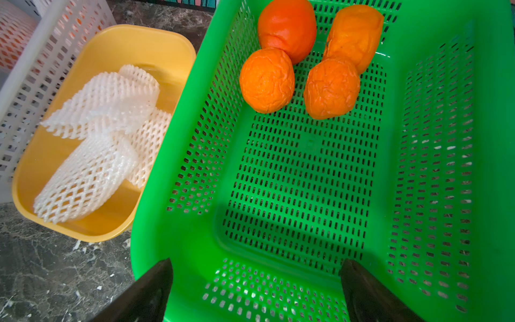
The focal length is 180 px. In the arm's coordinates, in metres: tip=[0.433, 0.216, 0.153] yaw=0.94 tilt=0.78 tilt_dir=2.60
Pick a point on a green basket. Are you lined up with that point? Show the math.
Green basket: at (276, 195)
Going straight down, the gripper lands at: (266, 246)
Offset right in the picture ≈ 0.015 m
Offset up in the picture ≈ 0.056 m
Picture right, in the arm's axes = (cos(yaw), sin(yaw)) = (cos(0.94), sin(0.94)) = (0.590, 0.808)
Picture up, in the arm's axes = (-sin(yaw), cos(yaw)) = (-0.808, 0.590)
Move = offset right · picture right + offset up · picture up = 0.015 · (0.590, 0.808) + 0.056 · (-0.808, 0.590) = (-0.036, 0.045) m
Target = tip + move = (0.433, 0.216) + (-0.036, 0.045) = (0.397, 0.261) m
Length of the move = √((-0.036)² + 0.045²) = 0.058 m
Lined up (within 0.02 m)? 0.058 ≥ 0.02, so no
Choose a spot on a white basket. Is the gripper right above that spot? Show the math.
White basket: at (74, 19)
Going straight down, the gripper lands at: (266, 246)
Offset right in the picture ≈ -0.233 m
Offset up in the picture ≈ 0.251 m
Picture right, in the arm's axes = (cos(yaw), sin(yaw)) = (cos(0.94), sin(0.94)) = (0.590, 0.808)
Picture up, in the arm's axes = (-sin(yaw), cos(yaw)) = (-0.808, 0.590)
Move = offset right · picture right + offset up · picture up = -0.233 · (0.590, 0.808) + 0.251 · (-0.808, 0.590) = (-0.340, -0.040) m
Target = tip + move = (0.433, 0.216) + (-0.340, -0.040) = (0.093, 0.176) m
Length of the move = √((-0.340)² + (-0.040)²) = 0.342 m
Lined up (within 0.02 m)? 0.342 ≥ 0.02, so no
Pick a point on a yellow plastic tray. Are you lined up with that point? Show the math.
Yellow plastic tray: at (159, 50)
Going straight down, the gripper lands at: (266, 246)
Offset right in the picture ≈ -0.140 m
Offset up in the picture ≈ 0.236 m
Picture right, in the arm's axes = (cos(yaw), sin(yaw)) = (cos(0.94), sin(0.94)) = (0.590, 0.808)
Picture up, in the arm's axes = (-sin(yaw), cos(yaw)) = (-0.808, 0.590)
Move = offset right · picture right + offset up · picture up = -0.140 · (0.590, 0.808) + 0.236 · (-0.808, 0.590) = (-0.273, 0.026) m
Target = tip + move = (0.433, 0.216) + (-0.273, 0.026) = (0.160, 0.242) m
Length of the move = √((-0.273)² + 0.026²) = 0.274 m
Lined up (within 0.02 m)? 0.274 ≥ 0.02, so no
